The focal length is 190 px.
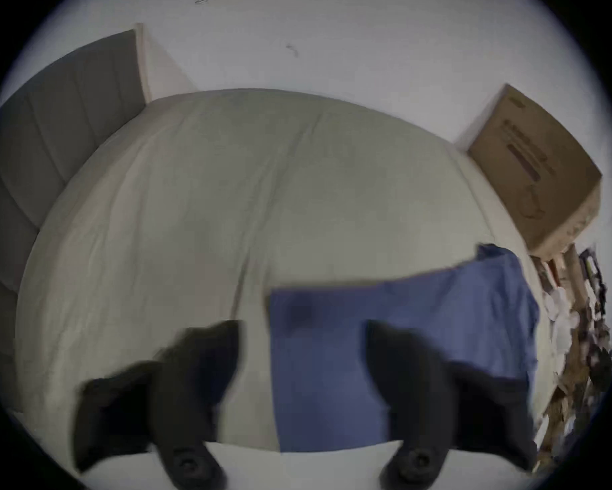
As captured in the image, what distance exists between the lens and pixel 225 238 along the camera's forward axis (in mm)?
193

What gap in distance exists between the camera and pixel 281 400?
0.404ft

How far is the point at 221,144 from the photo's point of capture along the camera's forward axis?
0.28 m

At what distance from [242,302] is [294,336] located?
5.7 cm

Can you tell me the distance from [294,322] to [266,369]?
5.0 centimetres

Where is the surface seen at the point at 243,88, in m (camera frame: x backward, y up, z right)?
(-0.463, 0.516, -0.202)

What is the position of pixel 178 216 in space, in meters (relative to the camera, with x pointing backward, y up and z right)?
(-0.195, 0.035, -0.154)

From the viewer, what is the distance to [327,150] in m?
0.31

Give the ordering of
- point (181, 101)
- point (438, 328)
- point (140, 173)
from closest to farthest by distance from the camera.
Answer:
point (438, 328), point (140, 173), point (181, 101)

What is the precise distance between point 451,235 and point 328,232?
235 millimetres

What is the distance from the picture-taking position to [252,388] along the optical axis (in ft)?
0.41

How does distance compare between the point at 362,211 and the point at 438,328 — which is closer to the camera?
the point at 438,328

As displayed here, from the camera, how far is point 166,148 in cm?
25.8

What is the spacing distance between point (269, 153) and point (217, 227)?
6.25 inches

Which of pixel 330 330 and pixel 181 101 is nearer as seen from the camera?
pixel 330 330

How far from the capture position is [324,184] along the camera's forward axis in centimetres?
26.3

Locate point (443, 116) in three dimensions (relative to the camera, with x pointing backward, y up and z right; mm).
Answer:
(-561, 557, 605)

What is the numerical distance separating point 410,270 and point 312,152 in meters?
0.24

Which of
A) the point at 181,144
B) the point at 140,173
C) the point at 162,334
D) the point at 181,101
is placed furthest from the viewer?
the point at 181,101

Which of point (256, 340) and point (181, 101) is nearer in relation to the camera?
point (256, 340)

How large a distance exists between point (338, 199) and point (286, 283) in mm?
138

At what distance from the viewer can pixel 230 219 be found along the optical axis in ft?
0.68

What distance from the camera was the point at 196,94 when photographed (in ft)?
1.36
